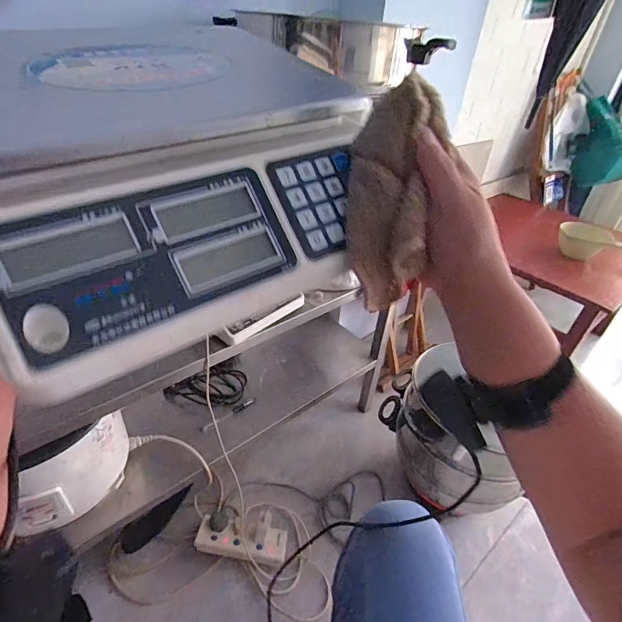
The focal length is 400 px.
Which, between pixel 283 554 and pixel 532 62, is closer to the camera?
pixel 283 554

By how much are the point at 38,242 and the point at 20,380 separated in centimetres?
7.4

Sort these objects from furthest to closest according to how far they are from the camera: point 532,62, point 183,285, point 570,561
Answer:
point 532,62 → point 570,561 → point 183,285

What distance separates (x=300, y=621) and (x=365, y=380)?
64.9cm

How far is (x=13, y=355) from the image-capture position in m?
0.197

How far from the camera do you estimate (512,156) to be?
174.3cm

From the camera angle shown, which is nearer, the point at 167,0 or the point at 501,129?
the point at 167,0

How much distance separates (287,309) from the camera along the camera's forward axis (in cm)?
79.0

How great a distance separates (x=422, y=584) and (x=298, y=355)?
0.694m

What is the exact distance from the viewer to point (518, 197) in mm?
1886

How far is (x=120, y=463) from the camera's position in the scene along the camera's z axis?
779 mm

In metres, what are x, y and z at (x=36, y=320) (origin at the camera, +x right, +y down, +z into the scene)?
(-0.142, 0.005, 0.206)

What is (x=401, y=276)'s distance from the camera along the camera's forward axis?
0.954 feet

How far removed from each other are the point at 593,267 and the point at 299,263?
1.368 metres

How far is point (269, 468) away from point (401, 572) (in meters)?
0.582

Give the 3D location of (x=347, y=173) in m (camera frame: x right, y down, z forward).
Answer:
(0.029, -0.108, 0.314)

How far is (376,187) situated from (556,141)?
198.5 cm

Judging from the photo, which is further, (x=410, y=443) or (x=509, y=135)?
(x=509, y=135)

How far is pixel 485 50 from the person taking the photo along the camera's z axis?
137.0 cm

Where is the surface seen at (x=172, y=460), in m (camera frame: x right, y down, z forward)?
(-0.327, 0.351, 0.937)

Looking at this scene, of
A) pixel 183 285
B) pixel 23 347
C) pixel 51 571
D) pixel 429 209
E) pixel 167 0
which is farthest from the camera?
pixel 51 571

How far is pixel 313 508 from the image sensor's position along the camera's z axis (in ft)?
3.283

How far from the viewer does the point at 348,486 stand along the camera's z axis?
1026mm
